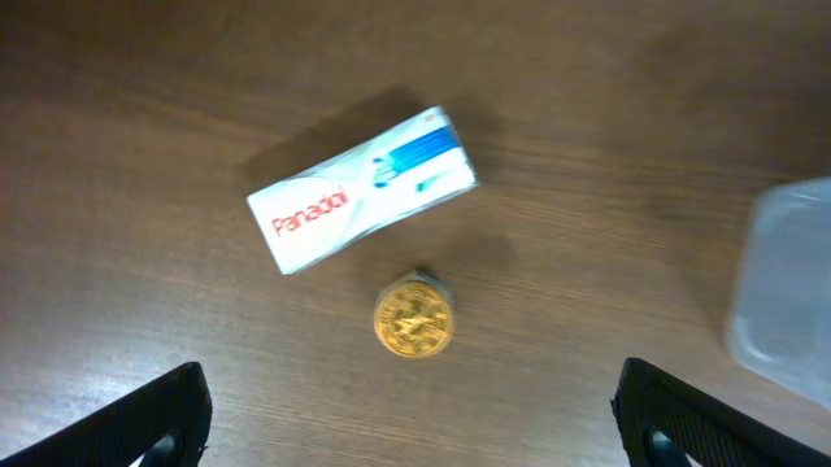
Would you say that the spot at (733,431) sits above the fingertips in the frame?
no
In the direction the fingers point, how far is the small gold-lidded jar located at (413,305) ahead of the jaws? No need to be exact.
around 0.11 m
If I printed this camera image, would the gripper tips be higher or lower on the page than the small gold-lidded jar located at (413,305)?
lower
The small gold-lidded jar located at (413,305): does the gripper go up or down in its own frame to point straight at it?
down
